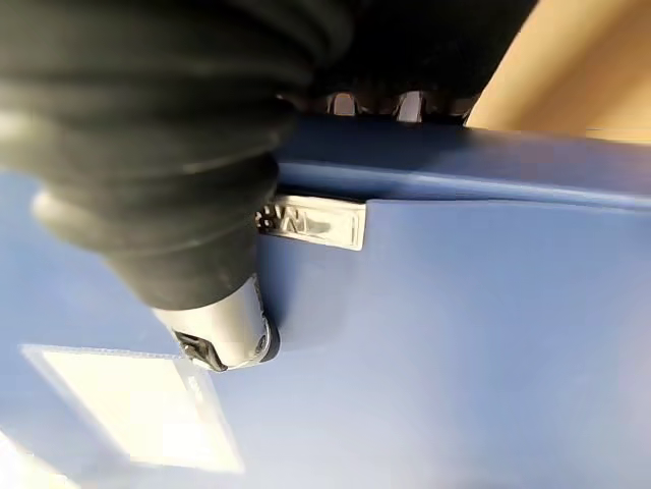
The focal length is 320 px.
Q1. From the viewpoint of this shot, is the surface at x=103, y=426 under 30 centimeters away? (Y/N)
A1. Y.

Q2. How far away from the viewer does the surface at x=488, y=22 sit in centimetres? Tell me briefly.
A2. It's about 7.5 centimeters away.

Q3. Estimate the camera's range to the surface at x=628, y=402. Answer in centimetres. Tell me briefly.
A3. Around 9.3 centimeters.

